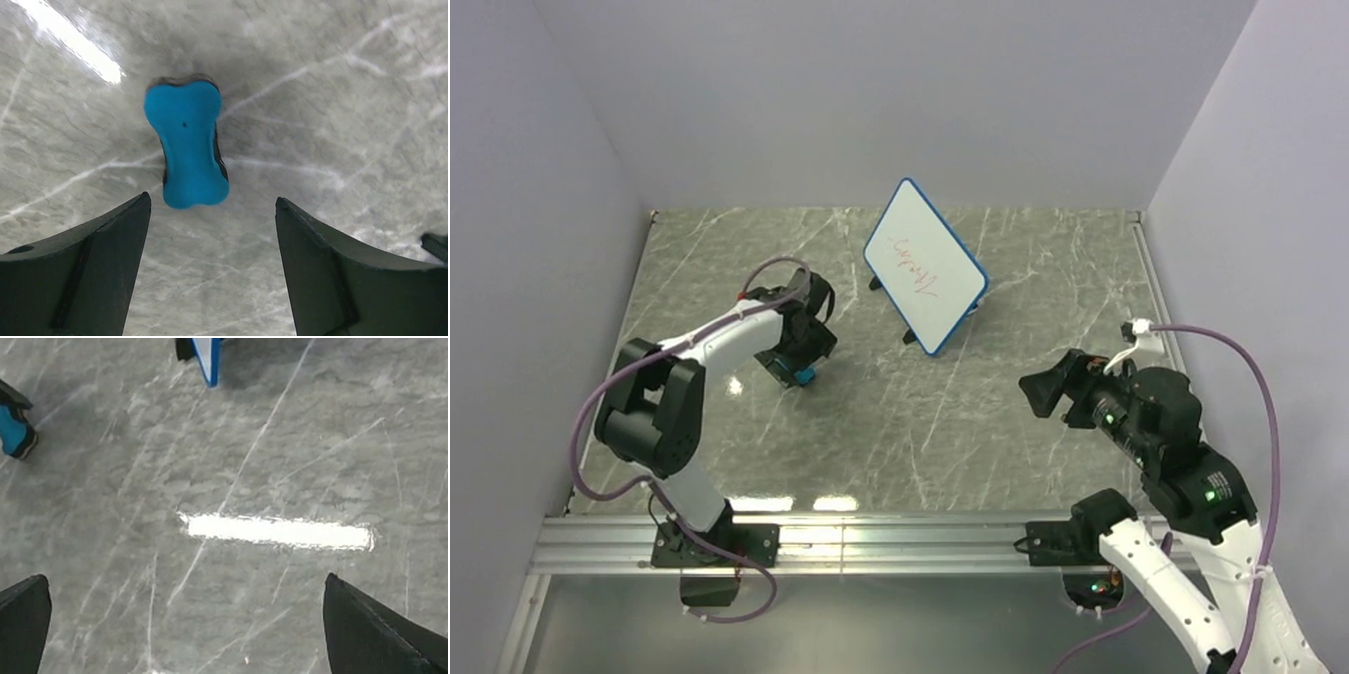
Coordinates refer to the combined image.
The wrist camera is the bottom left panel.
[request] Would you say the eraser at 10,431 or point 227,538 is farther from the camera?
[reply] The eraser at 10,431
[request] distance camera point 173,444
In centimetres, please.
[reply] Approx. 46.5 centimetres
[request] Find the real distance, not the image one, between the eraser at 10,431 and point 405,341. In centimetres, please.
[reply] Approx. 39.8 centimetres
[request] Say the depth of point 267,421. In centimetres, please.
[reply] Approx. 42.6 centimetres
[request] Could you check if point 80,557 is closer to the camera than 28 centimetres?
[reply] No
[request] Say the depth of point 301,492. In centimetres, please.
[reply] Approx. 39.9 centimetres
